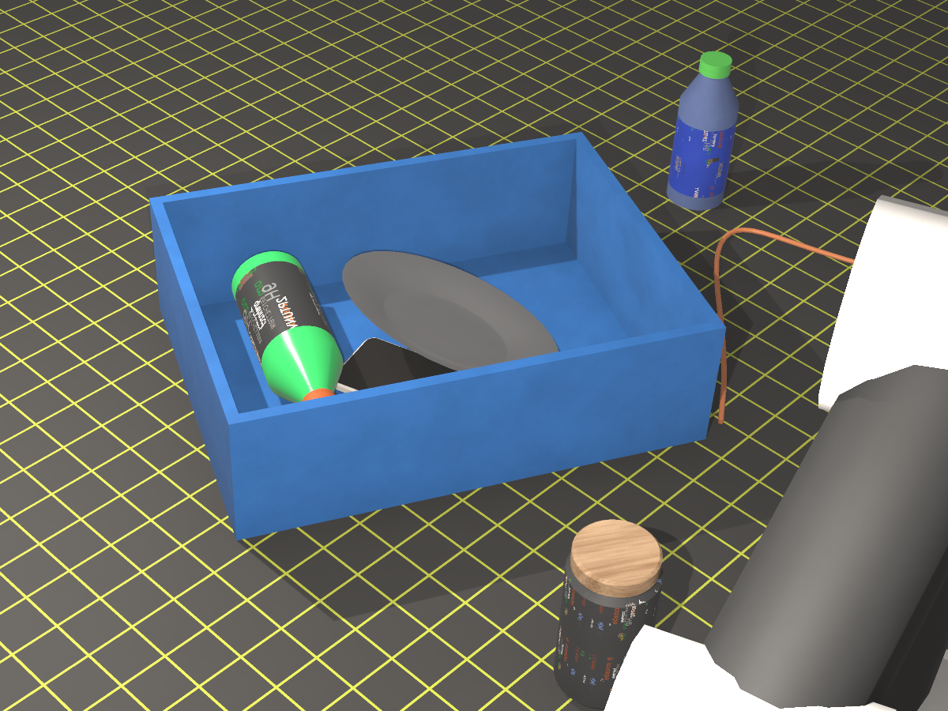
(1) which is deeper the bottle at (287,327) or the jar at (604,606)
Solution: bottle
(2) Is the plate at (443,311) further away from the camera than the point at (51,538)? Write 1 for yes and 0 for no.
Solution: 1
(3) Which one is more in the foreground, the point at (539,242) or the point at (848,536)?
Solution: point at (848,536)
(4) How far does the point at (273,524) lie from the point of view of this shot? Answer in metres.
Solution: 1.26
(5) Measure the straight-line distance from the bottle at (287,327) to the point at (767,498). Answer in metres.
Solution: 0.42
